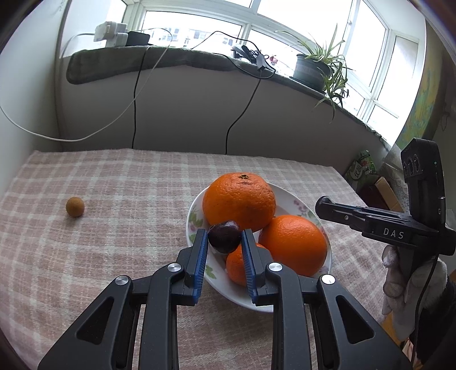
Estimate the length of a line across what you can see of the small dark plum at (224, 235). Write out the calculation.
Actual span ≈ 2.2 cm
Opposite edges: (221, 223), (230, 253)
Span in the image = √((230 - 221)² + (253 - 223)²) = 31 px
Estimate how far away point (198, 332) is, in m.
0.114
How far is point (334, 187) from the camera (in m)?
0.381
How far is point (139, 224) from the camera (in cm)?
18.4
